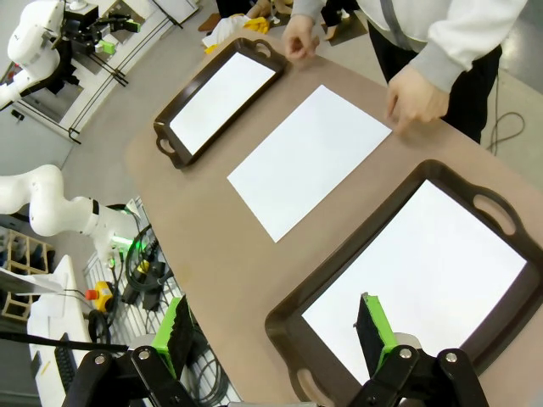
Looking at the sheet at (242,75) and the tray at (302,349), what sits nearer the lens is the tray.
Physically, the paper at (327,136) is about 29.4 centimetres in length.
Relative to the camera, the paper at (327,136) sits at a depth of 58.1 centimetres.
